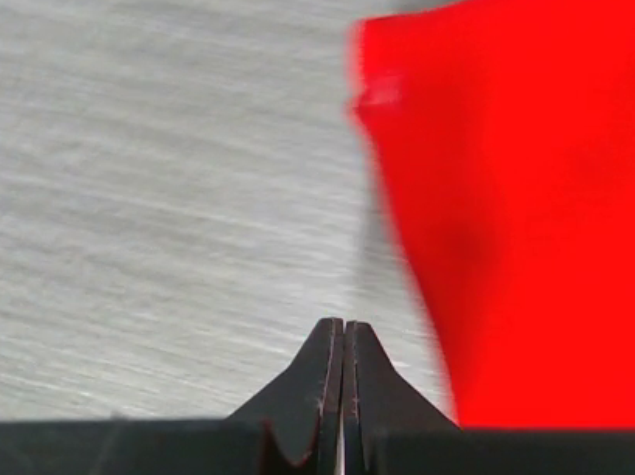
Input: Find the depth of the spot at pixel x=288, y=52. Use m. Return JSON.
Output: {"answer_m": 0.186}
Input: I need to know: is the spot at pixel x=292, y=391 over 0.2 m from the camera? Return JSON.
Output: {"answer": false}
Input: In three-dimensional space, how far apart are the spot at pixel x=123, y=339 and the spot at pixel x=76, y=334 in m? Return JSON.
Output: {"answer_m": 0.019}
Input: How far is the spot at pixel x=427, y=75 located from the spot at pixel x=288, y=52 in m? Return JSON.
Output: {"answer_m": 0.062}
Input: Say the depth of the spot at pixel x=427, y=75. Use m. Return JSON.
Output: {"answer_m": 0.137}
